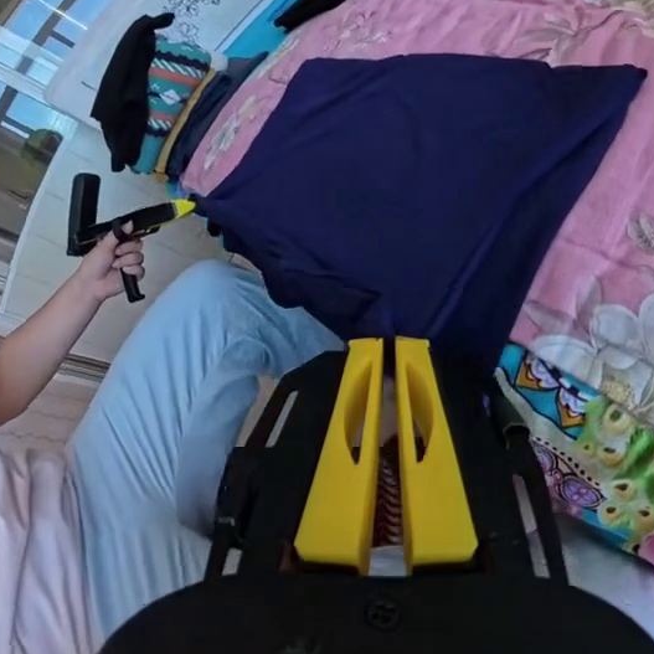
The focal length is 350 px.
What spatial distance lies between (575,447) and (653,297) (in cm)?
10.5

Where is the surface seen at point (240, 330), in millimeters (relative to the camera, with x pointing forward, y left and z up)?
(488, 123, -5)

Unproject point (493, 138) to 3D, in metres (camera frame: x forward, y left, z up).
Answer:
(0.229, -0.124, 0.150)

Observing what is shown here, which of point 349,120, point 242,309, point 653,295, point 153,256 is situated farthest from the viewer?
point 153,256

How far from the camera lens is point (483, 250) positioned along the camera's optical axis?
21.1 centimetres

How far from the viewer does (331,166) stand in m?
0.357

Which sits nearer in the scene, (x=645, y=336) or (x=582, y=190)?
(x=645, y=336)

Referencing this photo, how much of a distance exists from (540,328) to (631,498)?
0.422 feet

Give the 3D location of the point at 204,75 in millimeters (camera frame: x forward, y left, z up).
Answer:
(718, 325, 612)

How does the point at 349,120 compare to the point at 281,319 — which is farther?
the point at 281,319

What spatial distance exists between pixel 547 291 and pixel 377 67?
365 millimetres

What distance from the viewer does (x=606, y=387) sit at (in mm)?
153

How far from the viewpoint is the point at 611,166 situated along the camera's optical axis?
161mm

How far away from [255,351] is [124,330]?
143.3 cm

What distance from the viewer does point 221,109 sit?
2.560 ft

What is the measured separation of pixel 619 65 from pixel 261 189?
1.371 feet

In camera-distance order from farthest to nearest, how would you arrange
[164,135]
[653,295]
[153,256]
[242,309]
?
[153,256] → [164,135] → [242,309] → [653,295]

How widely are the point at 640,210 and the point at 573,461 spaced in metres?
0.164

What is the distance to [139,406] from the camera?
39.3 centimetres

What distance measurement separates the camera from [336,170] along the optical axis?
13.73 inches

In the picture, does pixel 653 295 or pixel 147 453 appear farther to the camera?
pixel 147 453

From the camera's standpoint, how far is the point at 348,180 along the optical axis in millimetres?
332

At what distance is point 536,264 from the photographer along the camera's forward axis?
0.605 feet
